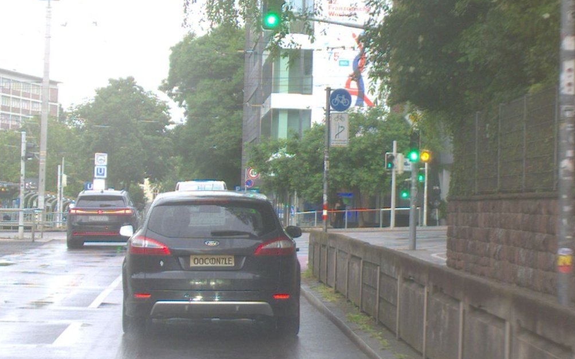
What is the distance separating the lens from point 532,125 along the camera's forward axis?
27.1 meters

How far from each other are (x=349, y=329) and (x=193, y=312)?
396cm

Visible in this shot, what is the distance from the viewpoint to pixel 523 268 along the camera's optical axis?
89.9 ft

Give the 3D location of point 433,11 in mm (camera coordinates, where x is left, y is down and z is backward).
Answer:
(-2232, -2549, -30159)

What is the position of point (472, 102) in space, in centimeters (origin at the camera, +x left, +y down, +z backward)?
(-311, -129, -3327)

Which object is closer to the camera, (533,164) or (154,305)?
(154,305)

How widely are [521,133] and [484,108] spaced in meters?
3.51

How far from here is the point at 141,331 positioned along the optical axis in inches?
742

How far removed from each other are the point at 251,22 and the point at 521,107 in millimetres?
5684

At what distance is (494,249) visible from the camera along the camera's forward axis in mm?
30515

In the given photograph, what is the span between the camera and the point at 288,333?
62.0 ft

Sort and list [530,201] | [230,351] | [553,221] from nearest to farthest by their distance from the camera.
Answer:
[230,351], [553,221], [530,201]

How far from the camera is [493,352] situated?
13.2 m

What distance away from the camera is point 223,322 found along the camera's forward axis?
18795 millimetres

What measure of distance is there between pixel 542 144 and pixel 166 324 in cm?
843

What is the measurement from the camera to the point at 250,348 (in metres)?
19.2

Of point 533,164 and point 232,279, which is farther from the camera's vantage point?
point 533,164

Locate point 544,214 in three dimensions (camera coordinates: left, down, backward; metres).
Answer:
(-3.30, 0.45, -25.31)

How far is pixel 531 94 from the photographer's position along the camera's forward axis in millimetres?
28303

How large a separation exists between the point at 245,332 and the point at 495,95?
43.0ft

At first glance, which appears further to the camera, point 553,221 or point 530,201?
point 530,201

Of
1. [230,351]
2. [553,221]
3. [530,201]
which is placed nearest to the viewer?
[230,351]

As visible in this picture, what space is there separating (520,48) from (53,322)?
10.8m
